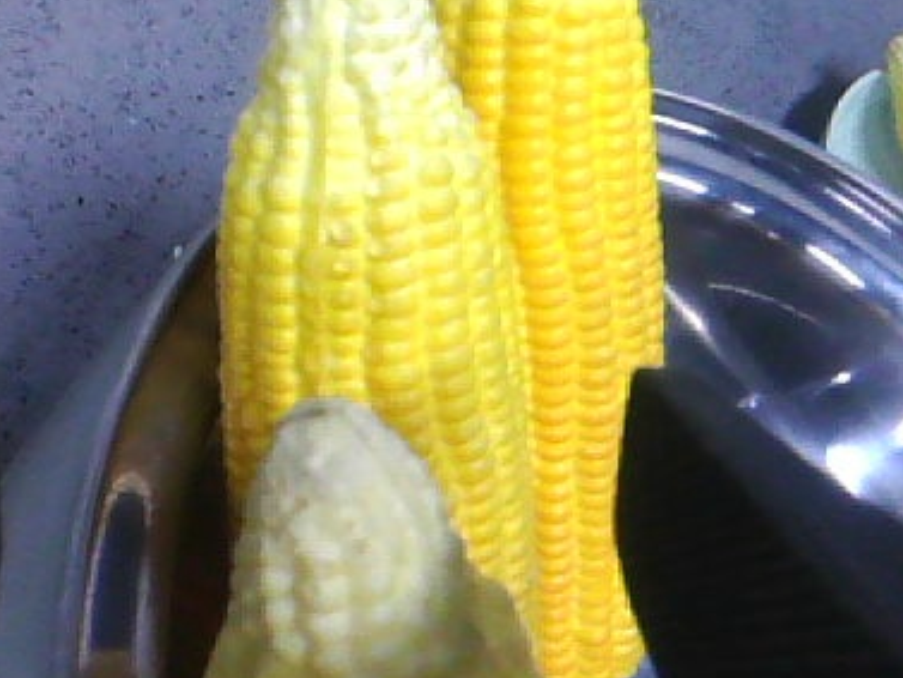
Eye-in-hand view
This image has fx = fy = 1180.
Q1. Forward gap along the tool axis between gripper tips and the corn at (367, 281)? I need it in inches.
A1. 1.5

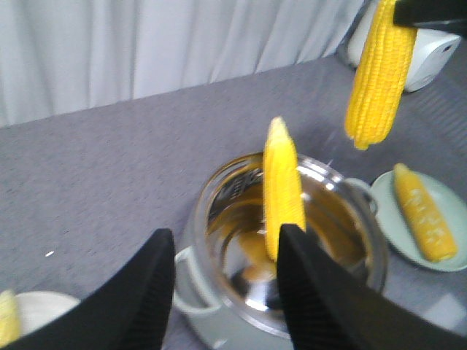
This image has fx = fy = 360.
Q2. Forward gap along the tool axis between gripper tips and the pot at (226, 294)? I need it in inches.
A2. 7.0

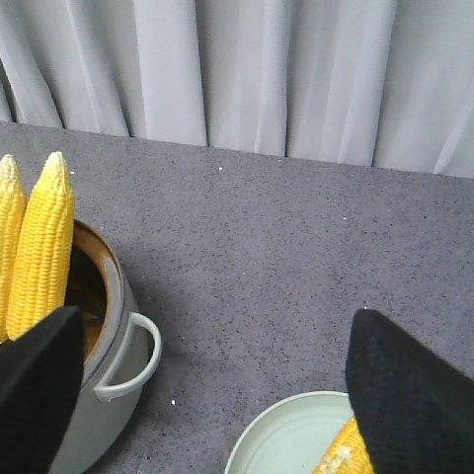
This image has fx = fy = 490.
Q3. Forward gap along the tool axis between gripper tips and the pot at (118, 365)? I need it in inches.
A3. 8.5

